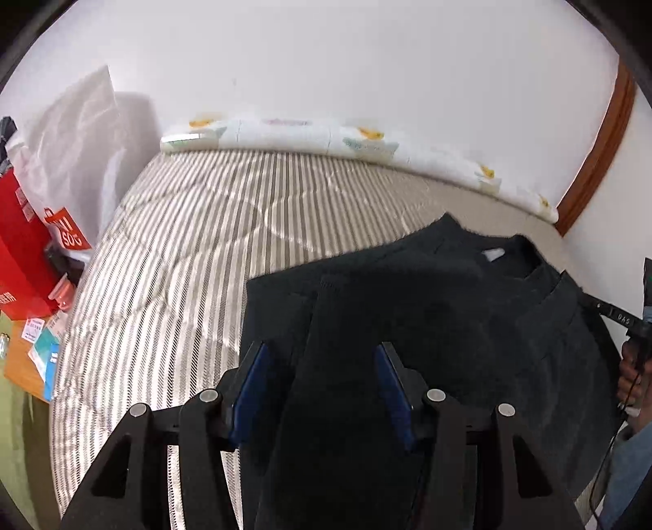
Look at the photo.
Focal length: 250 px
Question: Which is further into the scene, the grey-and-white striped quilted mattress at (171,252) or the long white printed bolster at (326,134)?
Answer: the long white printed bolster

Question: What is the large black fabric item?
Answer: It is a dark top laid out on the striped mattress.

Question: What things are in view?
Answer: Dark top, striped mattress, long white printed roll, bags, gripper, hand

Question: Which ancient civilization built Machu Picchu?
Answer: The Inca

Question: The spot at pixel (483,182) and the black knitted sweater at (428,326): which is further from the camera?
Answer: the spot at pixel (483,182)

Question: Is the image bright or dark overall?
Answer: Bright

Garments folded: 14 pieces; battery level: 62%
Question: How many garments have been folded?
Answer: 14 pieces

